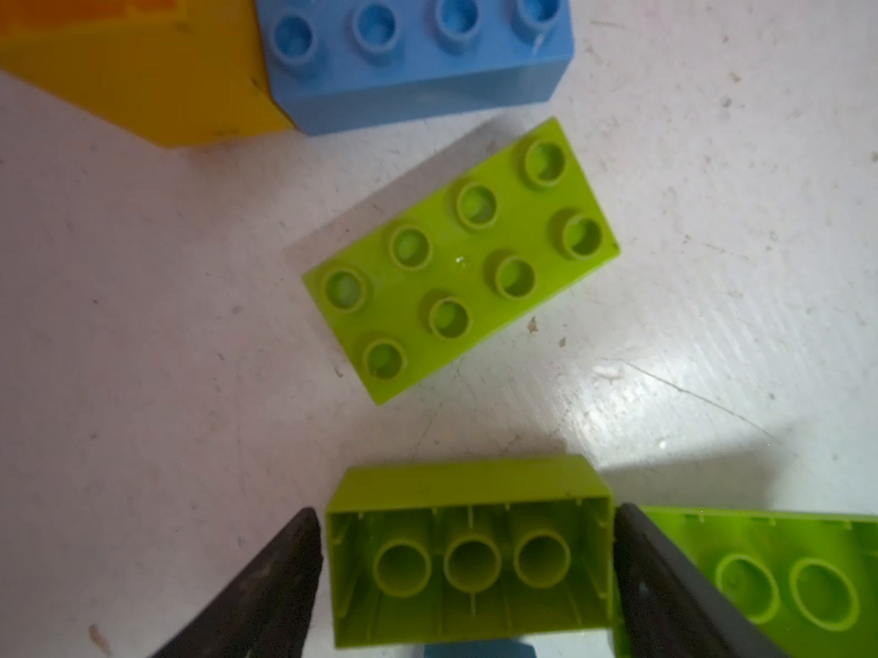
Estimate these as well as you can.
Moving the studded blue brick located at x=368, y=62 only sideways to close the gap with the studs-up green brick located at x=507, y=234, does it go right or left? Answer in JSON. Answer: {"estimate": "right"}
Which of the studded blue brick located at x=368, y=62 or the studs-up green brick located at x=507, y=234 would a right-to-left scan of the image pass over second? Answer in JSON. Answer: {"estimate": "the studded blue brick"}
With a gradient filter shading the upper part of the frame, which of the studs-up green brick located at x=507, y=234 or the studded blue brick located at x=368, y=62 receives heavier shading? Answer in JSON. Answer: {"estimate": "the studded blue brick"}
